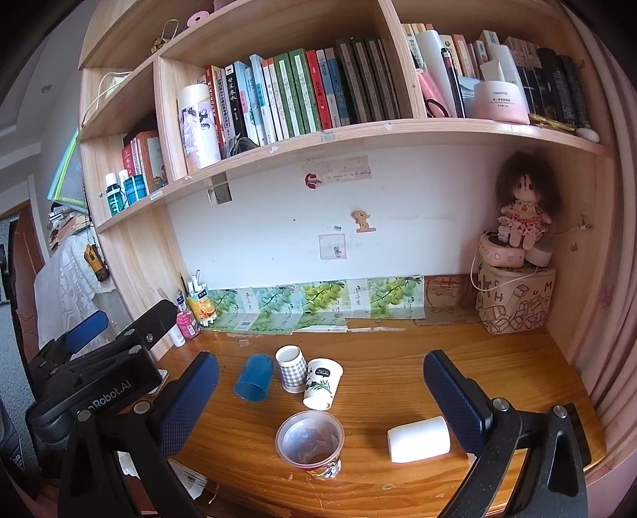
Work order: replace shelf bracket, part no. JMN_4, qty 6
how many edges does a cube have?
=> A cube has 12 edges.
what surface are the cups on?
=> a wooden desktop
Tell me the distance from the viewpoint to the blue cup at x=254, y=377. (Unit: centimeters)
=> 46.5
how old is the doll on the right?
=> can't tell from a photo
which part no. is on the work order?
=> JMN_4
Which lies at a shorter distance from the camera: the desk at x=398, y=379 or the white cup at x=419, y=439?
=> white cup
What's the range from the camera to the checked cup at x=293, y=369? (Unit: centimeters)
=> 45.7
Work out which of point x=192, y=233 and the leaf-print paper cup at x=321, y=383 is closer to the camera.
=> leaf-print paper cup at x=321, y=383
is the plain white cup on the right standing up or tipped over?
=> It's tipped over, lying on its side.
